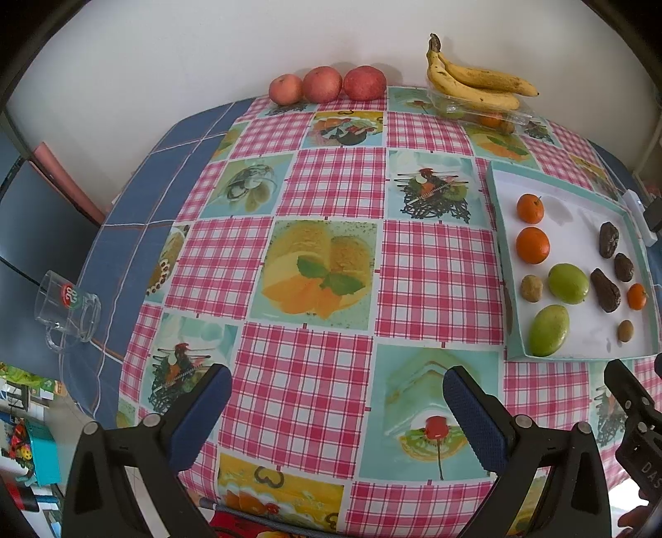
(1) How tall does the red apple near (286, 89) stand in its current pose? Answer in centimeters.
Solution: 5.6
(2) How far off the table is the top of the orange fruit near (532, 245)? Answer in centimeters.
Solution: 3.5
